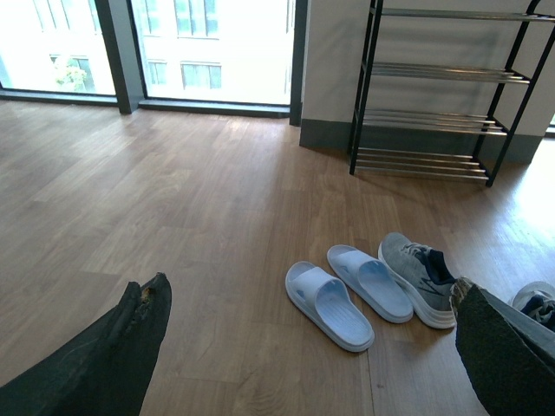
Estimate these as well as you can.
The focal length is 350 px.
Measured in 3D, the distance from the slides located at (329, 304) to point (431, 164) is 84.6 cm.
The distance separating point (479, 211) and point (21, 331) is roughly 117.7 cm.
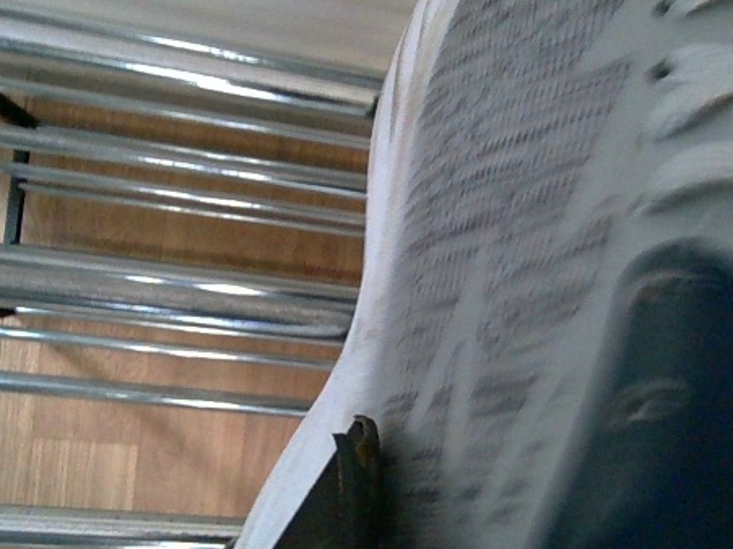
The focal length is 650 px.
Measured in 3D, the distance from point (569, 278) to the grey knit sneaker located at (533, 226) is 1.1 cm.
The distance separating point (462, 491) and point (368, 460) is roughly 1.3 cm.
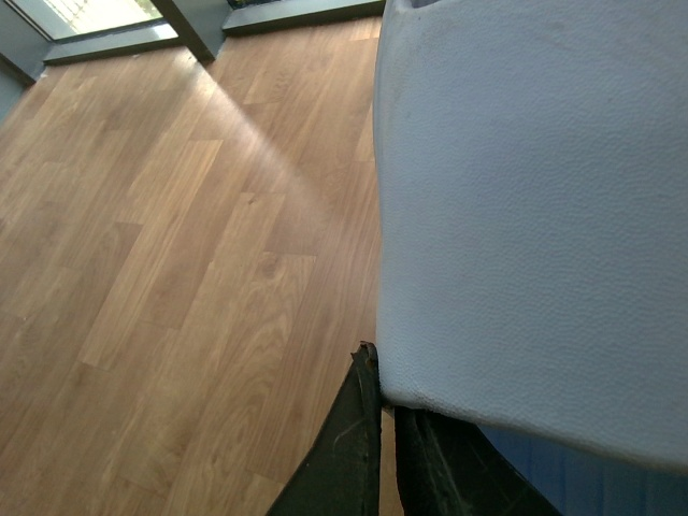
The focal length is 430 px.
Measured in 3D, the distance from point (469, 137) to the warm brown wood-plank floor located at (195, 302) is 76.6 cm.
The distance separating point (104, 331) and point (329, 146) is roughly 57.1 cm.
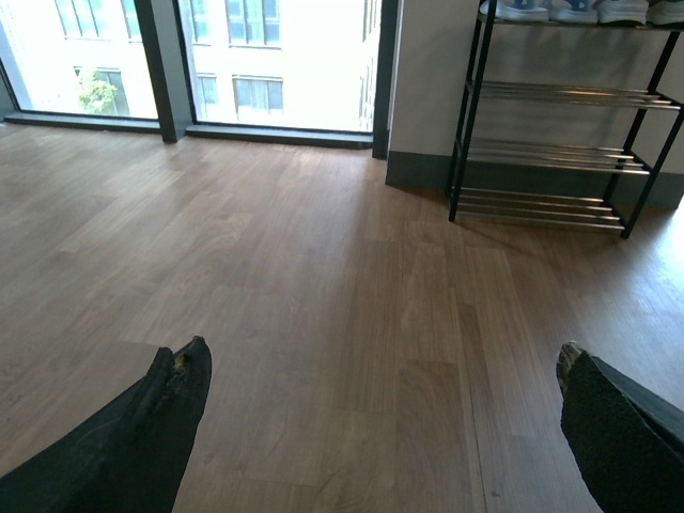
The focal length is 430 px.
Measured in 3D, the distance from point (507, 219) to point (63, 265) is 113.6 cm.
The distance separating point (128, 168) and point (59, 281) is roughly 65.6 cm.
